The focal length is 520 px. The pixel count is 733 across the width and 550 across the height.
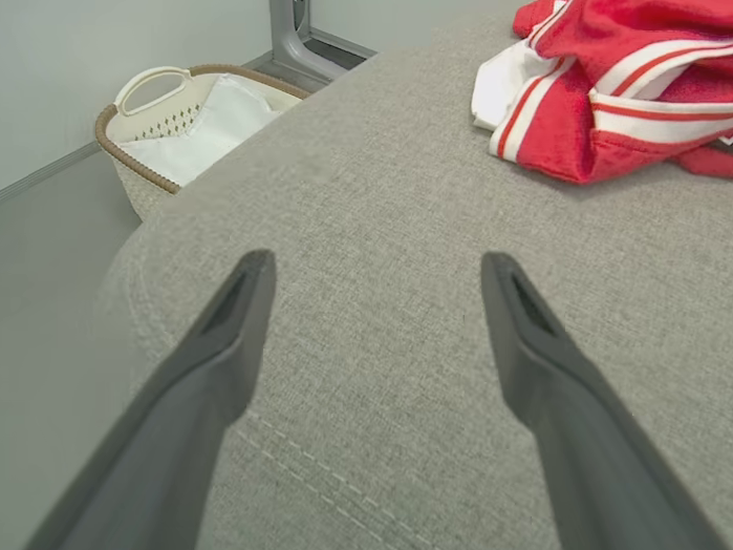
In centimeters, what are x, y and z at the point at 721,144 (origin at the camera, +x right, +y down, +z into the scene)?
(17.1, -6.3, 23.7)

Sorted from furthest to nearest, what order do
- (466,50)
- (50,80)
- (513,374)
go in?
(50,80) → (466,50) → (513,374)

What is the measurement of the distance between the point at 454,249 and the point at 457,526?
0.103 metres

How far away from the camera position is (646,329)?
192 mm

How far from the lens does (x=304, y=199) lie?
0.767 ft

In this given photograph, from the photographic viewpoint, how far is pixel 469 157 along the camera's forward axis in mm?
251

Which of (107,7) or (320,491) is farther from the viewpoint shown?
(107,7)

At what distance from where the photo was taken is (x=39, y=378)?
498mm

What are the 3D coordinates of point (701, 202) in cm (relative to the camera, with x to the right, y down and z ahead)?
(15.7, -3.4, 23.4)

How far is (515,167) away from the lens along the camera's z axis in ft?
0.807

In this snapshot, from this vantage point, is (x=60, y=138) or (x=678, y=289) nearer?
(x=678, y=289)

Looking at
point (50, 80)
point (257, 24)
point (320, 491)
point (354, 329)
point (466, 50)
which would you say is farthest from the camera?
point (257, 24)

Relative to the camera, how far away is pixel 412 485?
0.549 feet

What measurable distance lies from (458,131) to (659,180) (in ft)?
0.328

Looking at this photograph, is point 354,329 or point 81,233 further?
point 81,233

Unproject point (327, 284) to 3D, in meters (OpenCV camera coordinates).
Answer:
(-0.015, 0.004, 0.206)

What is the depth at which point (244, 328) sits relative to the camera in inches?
3.35

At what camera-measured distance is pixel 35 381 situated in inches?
19.55

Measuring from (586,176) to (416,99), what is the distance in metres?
0.113

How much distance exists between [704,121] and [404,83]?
0.162m

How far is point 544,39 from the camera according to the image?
0.259 metres

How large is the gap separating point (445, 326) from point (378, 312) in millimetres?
26

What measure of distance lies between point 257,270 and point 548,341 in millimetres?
53
